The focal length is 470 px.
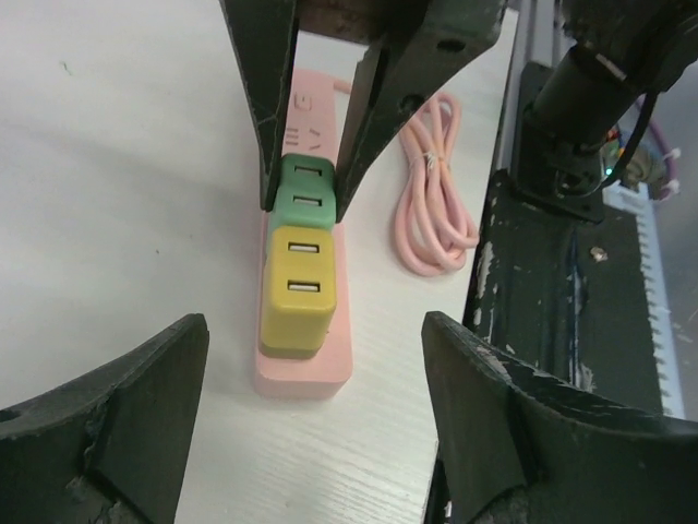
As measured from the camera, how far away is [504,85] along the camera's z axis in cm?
44.4

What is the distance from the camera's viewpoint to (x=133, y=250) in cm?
24.7

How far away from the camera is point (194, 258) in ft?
0.83

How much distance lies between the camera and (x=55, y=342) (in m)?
0.21

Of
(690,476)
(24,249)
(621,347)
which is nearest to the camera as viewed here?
(690,476)

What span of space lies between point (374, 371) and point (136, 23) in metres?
0.33

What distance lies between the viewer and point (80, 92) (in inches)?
12.02

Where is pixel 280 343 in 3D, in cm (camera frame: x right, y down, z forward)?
(-2.8, 3.3, 18.9)

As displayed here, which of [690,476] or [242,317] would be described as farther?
[242,317]

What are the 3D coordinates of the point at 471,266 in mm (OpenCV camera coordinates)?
(77, 3, 301)

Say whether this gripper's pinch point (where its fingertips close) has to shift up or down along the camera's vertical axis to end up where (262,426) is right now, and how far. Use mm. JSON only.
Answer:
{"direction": "down", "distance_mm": 56}

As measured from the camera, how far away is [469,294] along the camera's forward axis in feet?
0.95

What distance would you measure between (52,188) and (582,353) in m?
0.32

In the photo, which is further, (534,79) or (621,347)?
(534,79)

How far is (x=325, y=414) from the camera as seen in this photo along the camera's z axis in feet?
0.73

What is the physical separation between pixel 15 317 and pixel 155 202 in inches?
3.71

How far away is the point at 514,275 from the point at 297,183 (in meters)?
0.17

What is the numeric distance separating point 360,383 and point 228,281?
0.289 feet

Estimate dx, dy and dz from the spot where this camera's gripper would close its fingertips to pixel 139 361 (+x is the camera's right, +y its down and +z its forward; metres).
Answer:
(-0.035, 0.003, -0.049)

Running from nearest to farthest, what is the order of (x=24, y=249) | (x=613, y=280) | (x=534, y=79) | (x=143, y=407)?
(x=143, y=407), (x=24, y=249), (x=613, y=280), (x=534, y=79)

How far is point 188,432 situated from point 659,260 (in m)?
0.35

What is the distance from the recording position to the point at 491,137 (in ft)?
1.28

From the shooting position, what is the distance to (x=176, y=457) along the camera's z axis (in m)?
0.11

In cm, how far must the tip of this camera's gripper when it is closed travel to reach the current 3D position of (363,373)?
10.1

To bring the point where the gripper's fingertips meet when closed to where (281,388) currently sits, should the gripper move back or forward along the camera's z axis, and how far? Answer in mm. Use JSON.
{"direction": "forward", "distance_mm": 60}

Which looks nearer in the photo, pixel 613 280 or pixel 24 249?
pixel 24 249

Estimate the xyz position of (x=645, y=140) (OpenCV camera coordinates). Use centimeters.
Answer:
(26.7, -11.0, 43.9)
